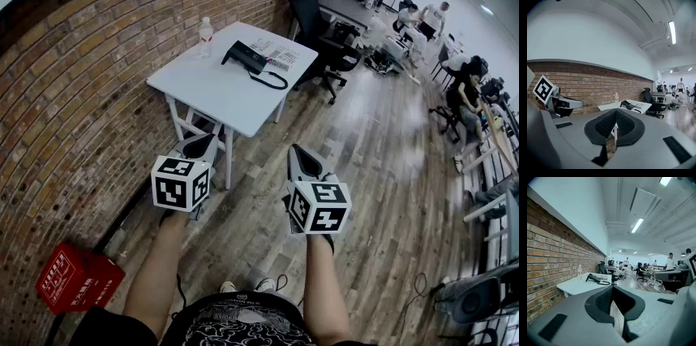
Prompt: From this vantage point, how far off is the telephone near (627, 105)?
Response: 69.5 cm

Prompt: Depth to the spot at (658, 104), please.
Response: 96.7 cm

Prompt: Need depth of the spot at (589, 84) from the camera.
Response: 79.3 cm

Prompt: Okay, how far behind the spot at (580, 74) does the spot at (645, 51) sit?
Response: 126.8 cm

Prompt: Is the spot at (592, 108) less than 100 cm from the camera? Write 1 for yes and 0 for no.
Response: 1

